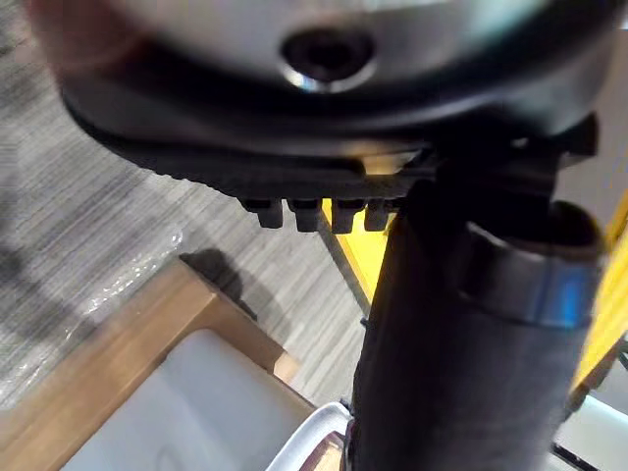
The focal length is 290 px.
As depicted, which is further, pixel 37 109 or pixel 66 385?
pixel 66 385

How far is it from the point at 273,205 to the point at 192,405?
47.6 centimetres

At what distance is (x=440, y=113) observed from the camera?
46 mm

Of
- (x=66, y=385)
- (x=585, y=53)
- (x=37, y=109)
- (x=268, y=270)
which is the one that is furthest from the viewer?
(x=268, y=270)

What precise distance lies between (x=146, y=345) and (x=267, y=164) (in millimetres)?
650

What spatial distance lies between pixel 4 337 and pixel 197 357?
0.407 metres

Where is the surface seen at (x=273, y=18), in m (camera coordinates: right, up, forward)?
(-0.007, 0.030, 0.038)

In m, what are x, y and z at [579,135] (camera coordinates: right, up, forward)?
(0.043, 0.020, 0.050)

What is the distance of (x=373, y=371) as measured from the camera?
2.55 inches

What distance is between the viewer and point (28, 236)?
532 millimetres

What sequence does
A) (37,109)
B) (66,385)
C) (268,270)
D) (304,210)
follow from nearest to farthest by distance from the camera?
(304,210)
(37,109)
(66,385)
(268,270)

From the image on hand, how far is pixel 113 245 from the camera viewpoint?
0.639 metres

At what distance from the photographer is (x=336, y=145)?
2.04 inches

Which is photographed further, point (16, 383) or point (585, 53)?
point (16, 383)

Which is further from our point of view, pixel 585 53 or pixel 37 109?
pixel 37 109

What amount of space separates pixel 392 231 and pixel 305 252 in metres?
1.041

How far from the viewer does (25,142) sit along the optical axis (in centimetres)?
48.1

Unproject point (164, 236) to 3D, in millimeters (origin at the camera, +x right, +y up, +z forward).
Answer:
(-393, 37, 708)

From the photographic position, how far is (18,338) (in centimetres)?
57.7

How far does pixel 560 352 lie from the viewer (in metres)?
0.046

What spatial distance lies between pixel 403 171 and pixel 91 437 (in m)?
0.710

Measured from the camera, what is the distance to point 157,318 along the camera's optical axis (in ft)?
1.986
